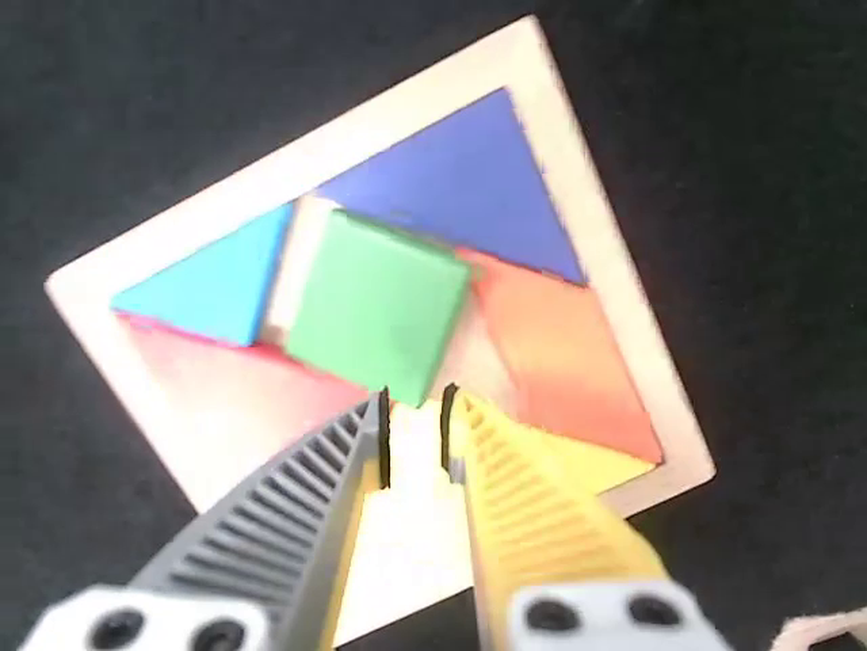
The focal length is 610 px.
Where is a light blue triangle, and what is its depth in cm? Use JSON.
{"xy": [205, 285], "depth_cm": 14.5}
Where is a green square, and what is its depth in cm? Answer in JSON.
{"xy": [381, 305], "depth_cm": 14.1}
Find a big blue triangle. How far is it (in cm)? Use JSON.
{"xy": [447, 190], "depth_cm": 14.1}
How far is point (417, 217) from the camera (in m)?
0.14
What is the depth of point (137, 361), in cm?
15.2
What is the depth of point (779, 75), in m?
0.14
